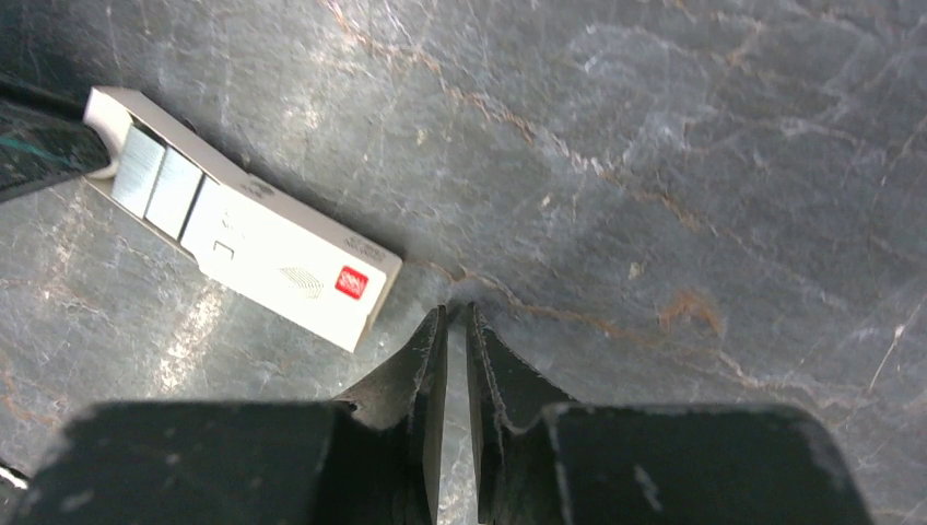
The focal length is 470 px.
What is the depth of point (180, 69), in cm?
14.0
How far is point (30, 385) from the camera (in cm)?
20.6
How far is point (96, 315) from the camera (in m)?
0.18
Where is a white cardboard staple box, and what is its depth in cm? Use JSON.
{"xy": [265, 245], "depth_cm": 13.7}
